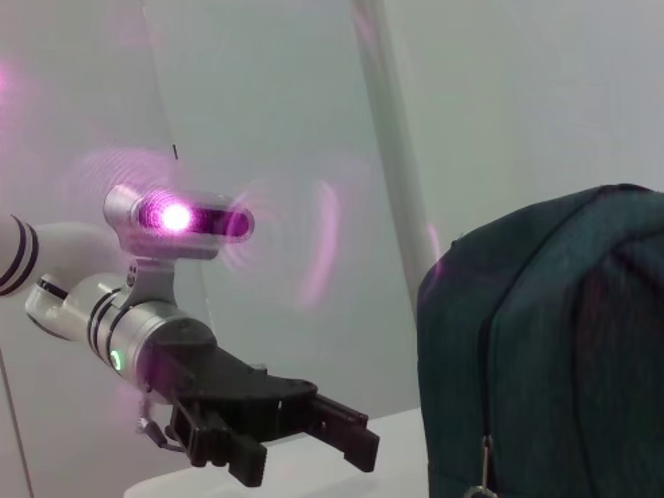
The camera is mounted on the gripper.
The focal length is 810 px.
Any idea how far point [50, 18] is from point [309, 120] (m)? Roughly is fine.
0.5 m
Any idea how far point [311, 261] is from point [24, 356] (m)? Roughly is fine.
0.5 m
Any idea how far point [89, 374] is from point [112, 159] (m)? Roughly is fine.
0.4 m
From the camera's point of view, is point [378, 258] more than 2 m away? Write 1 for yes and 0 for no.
0
